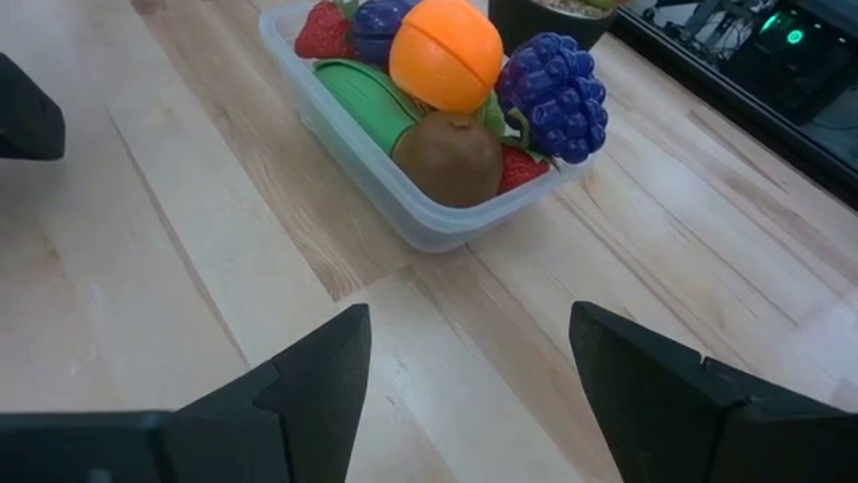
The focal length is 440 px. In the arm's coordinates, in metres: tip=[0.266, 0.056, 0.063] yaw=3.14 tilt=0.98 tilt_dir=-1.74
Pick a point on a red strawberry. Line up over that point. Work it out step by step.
Red strawberry: at (523, 168)
Where the gripper would land: (403, 407)
Gap right in the image ≈ 0.045 m
Gap up in the image ≈ 0.102 m
Image right, in the arm's axes = (cos(yaw), sin(yaw)) = (cos(3.14), sin(3.14)) = (-1.000, 0.002)
Image up, in the arm's axes = (-sin(yaw), cos(yaw)) = (-0.002, -1.000)
Move = gap right × image right + gap up × image up = 0.045 × (-1.000, 0.002) + 0.102 × (-0.002, -1.000) = (-0.045, -0.102) m
New position = tip + move = (0.266, 0.056) + (-0.045, -0.102) = (0.221, -0.046) m
Distance to move = √((-0.045)² + (-0.102)²) = 0.111 m
Already lined up (within 0.02 m)? 0.111 ≥ 0.02, so no
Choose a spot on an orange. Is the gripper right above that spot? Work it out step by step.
Orange: at (448, 48)
Where the gripper would land: (403, 407)
Gap right in the image ≈ -0.001 m
Gap up in the image ≈ 0.129 m
Image right, in the arm's axes = (cos(yaw), sin(yaw)) = (cos(3.14), sin(3.14)) = (-1.000, 0.002)
Image up, in the arm's axes = (-sin(yaw), cos(yaw)) = (-0.002, -1.000)
Move = gap right × image right + gap up × image up = -0.001 × (-1.000, 0.002) + 0.129 × (-0.002, -1.000) = (0.001, -0.129) m
New position = tip + move = (0.266, 0.056) + (0.001, -0.129) = (0.267, -0.073) m
Distance to move = √(0.001² + (-0.129)²) = 0.129 m
Lined up (within 0.02 m)? 0.129 ≥ 0.02, so no
